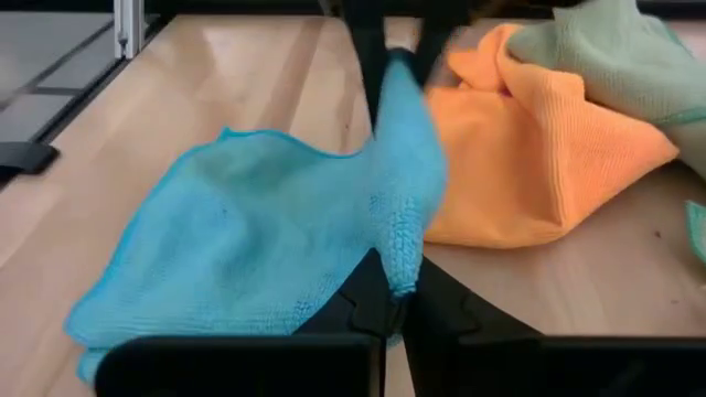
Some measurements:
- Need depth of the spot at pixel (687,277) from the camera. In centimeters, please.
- Around 19 centimeters
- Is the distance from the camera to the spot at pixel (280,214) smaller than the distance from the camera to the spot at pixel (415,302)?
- No
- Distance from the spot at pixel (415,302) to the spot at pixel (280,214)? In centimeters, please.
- Around 15 centimeters
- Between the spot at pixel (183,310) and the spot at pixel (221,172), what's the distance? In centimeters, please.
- Around 9 centimeters
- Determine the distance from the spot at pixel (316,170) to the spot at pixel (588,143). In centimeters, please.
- Around 16 centimeters
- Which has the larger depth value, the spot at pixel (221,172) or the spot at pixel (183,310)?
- The spot at pixel (221,172)
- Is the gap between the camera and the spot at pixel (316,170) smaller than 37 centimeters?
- Yes
